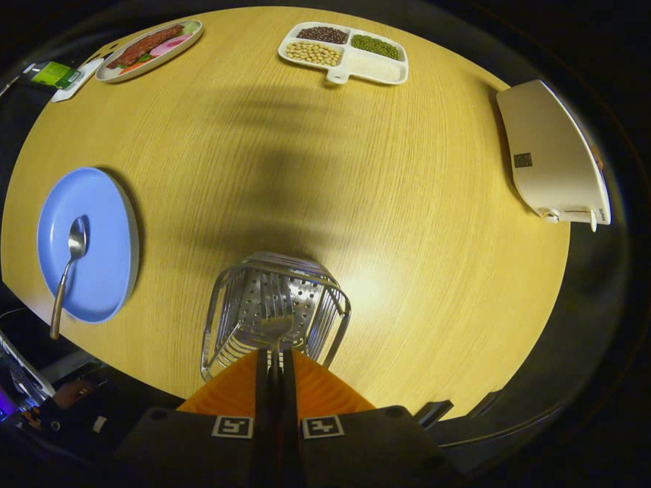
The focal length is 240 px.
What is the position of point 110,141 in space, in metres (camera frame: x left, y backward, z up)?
(0.264, -0.189, 0.166)

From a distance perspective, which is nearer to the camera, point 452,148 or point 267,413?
point 267,413

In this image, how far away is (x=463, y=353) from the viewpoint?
0.243 metres

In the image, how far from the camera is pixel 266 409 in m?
0.070

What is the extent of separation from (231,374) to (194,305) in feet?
0.482

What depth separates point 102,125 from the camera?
0.184 m

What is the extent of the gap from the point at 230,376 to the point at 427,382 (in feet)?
0.879

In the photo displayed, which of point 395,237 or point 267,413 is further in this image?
point 395,237

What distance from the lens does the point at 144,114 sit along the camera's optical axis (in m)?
0.193

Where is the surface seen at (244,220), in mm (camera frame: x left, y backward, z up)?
(74, -213, 26)

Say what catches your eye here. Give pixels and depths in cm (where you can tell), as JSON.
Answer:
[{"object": "silver wire cutlery holder", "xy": [244, 309]}, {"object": "steel spoon", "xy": [69, 269]}, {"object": "metal fork", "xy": [277, 321]}, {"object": "round blue plate", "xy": [111, 230], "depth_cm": 19.0}, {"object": "wooden table", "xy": [390, 206], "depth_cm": 22.4}]

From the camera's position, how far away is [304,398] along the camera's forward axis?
0.081m

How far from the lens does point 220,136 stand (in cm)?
20.6

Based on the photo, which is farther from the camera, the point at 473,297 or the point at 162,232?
the point at 473,297

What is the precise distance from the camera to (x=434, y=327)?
0.235 meters

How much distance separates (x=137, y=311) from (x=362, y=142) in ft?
1.073

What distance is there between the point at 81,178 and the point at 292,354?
33.0 cm

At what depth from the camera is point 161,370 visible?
21.2 centimetres
